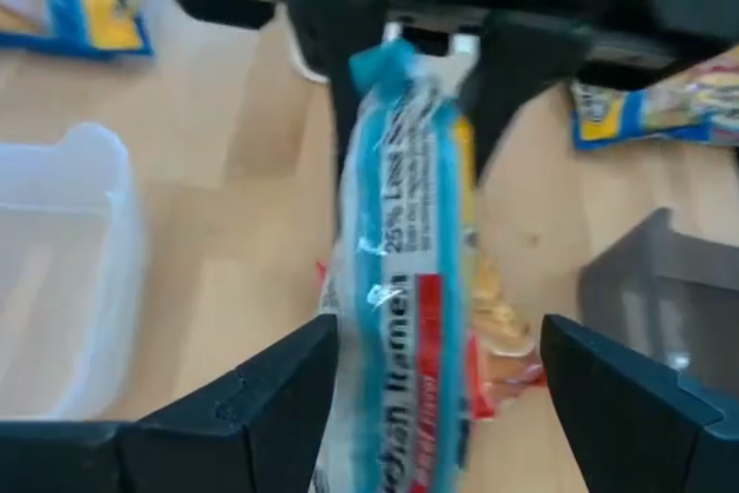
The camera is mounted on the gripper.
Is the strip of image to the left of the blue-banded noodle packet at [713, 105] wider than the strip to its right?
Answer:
Yes.
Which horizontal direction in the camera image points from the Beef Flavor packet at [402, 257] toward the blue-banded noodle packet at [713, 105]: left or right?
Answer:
Right.
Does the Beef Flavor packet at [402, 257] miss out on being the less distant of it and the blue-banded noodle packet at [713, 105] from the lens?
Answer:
No.
